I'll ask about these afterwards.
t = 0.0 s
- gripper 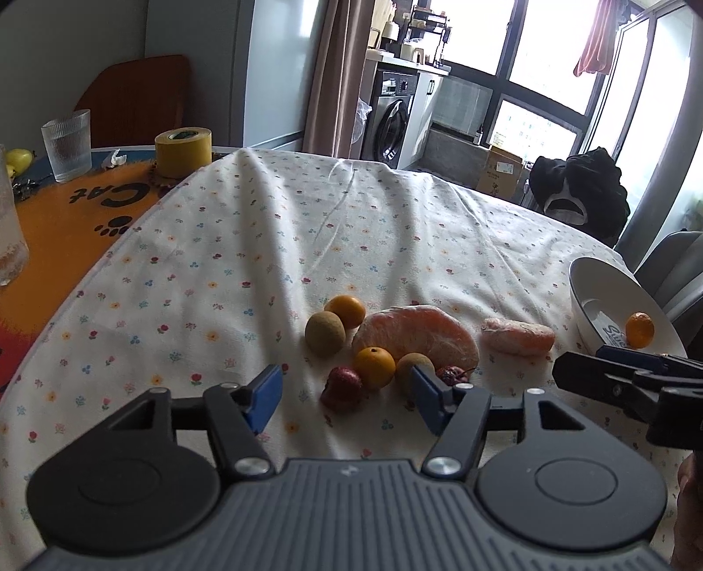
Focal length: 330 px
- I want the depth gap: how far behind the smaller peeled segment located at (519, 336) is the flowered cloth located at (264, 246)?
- About 0.043 m.
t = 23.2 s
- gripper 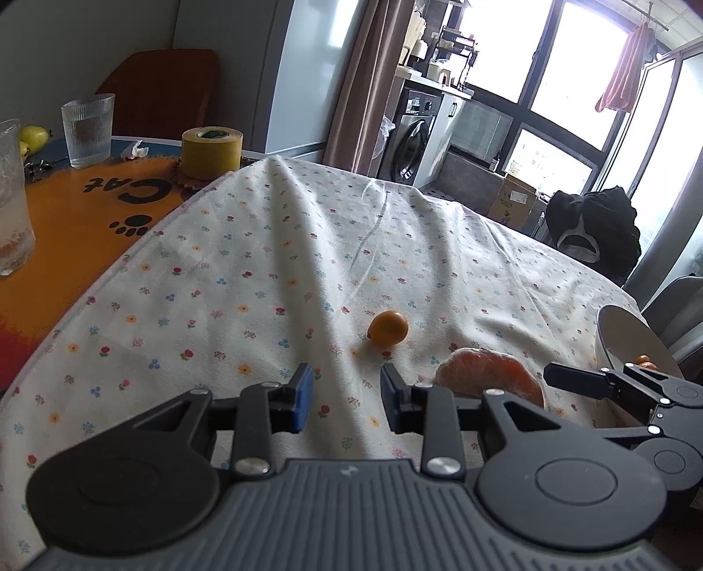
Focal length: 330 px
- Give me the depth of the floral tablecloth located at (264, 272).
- About 0.255 m.
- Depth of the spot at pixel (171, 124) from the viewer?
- About 0.727 m.
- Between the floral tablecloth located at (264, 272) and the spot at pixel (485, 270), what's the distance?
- About 0.241 m.
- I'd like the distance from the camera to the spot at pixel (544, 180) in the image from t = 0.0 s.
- About 1.029 m.
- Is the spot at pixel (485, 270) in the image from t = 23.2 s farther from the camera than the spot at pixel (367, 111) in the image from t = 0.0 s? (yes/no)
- No.
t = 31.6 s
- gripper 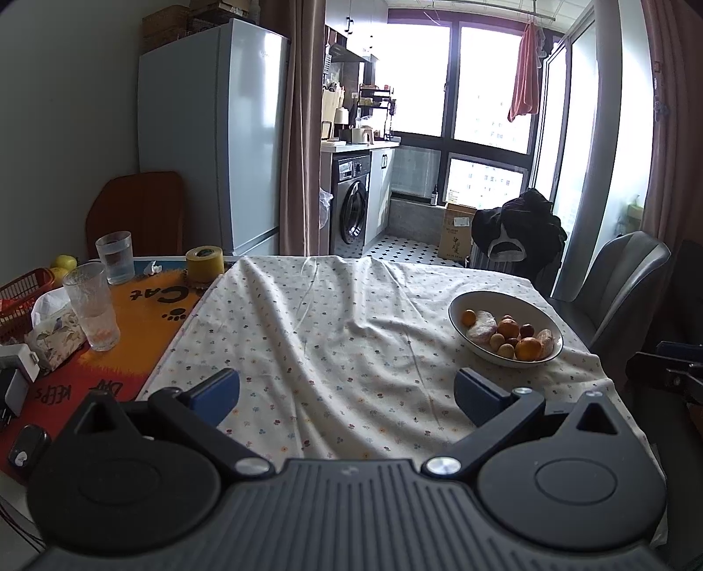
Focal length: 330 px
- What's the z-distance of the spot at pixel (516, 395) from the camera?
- About 0.090 m.
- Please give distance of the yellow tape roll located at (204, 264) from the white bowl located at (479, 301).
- About 0.538 m.
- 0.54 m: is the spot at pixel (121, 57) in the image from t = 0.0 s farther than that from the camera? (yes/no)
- Yes.
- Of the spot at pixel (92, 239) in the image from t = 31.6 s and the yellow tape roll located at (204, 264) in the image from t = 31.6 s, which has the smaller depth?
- The yellow tape roll located at (204, 264) in the image from t = 31.6 s.
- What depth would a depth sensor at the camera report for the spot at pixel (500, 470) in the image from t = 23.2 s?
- About 0.054 m.
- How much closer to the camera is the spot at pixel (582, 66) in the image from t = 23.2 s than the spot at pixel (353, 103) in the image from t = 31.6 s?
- 1.097 m.
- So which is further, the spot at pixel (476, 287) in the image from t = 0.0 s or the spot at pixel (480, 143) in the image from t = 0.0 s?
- The spot at pixel (480, 143) in the image from t = 0.0 s.
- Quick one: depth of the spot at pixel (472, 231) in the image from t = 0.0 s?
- About 0.374 m.
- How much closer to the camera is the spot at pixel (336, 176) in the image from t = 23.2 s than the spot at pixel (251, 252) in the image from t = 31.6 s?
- 0.824 m.
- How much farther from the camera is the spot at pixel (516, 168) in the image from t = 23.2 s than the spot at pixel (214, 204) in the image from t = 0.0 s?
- 2.057 m.
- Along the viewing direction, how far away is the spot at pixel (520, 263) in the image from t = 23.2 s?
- About 0.396 m.
